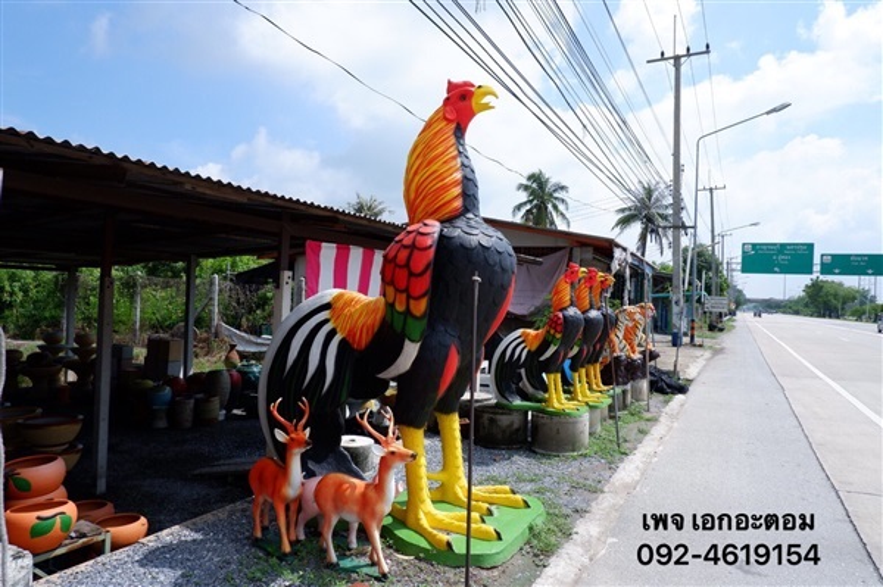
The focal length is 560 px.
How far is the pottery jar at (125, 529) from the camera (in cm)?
381.1
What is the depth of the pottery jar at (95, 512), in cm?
405.5
